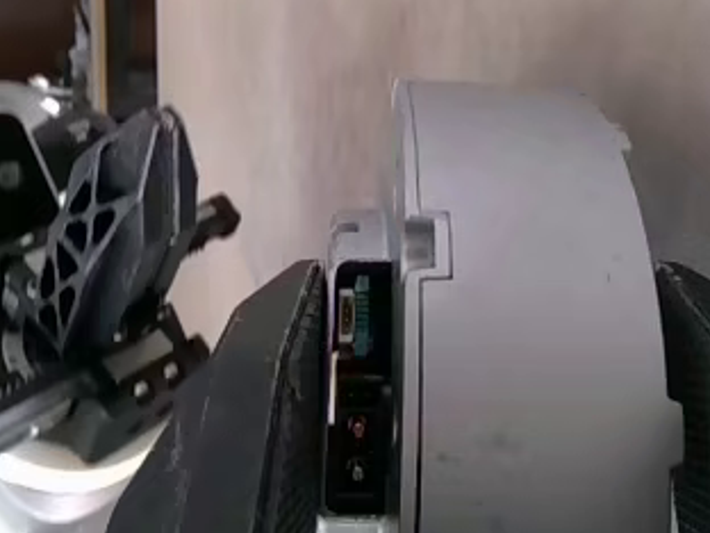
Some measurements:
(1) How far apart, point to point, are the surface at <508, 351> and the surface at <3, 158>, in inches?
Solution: around 8.3 inches
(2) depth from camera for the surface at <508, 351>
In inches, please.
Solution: around 3.1 inches
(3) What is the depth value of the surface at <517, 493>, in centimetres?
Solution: around 7.8 centimetres
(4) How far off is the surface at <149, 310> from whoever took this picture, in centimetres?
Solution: around 22.0 centimetres
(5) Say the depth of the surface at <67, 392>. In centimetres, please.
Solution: around 21.0 centimetres
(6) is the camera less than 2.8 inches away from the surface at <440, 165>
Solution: no
